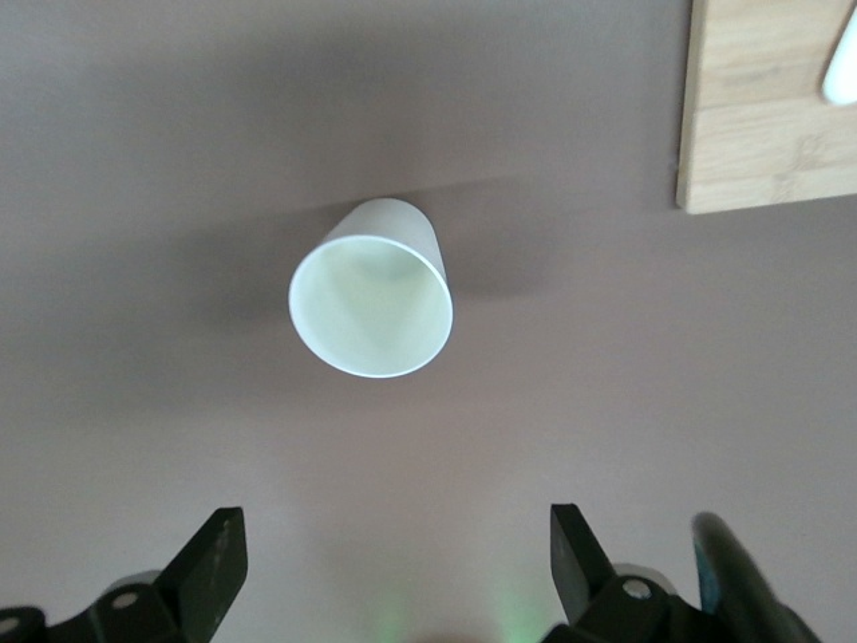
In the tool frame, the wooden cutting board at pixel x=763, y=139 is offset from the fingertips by 177 millimetres right, 140 millimetres up and 107 millimetres forward.
